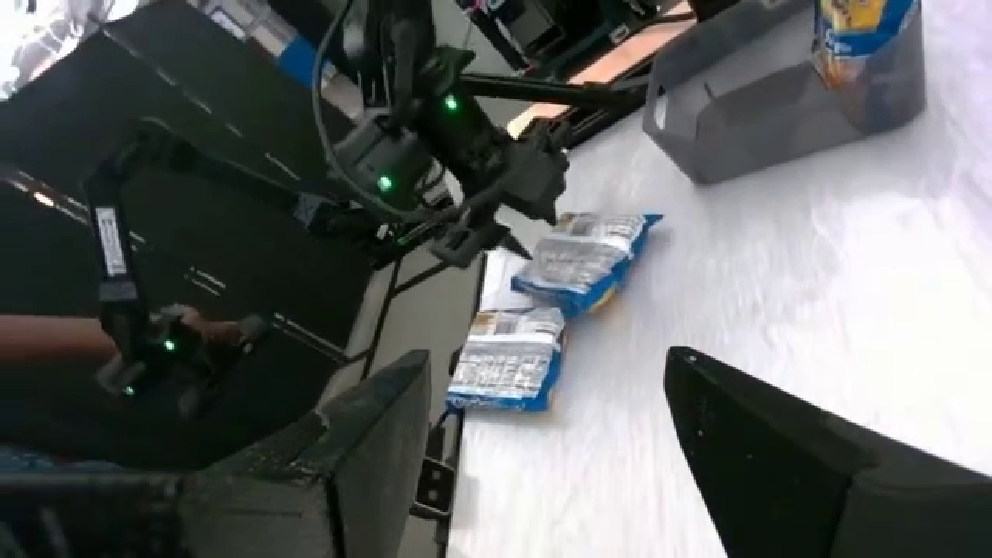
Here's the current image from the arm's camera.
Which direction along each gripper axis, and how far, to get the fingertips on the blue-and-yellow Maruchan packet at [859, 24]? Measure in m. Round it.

0.23 metres to the right, 0.10 metres up and 0.27 metres forward

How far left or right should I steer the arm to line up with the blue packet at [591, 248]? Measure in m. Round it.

0.08 metres to the right

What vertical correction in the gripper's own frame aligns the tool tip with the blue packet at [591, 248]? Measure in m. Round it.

0.08 metres down

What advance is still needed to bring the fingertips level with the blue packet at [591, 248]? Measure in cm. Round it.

~36 centimetres

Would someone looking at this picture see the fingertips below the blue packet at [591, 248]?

yes

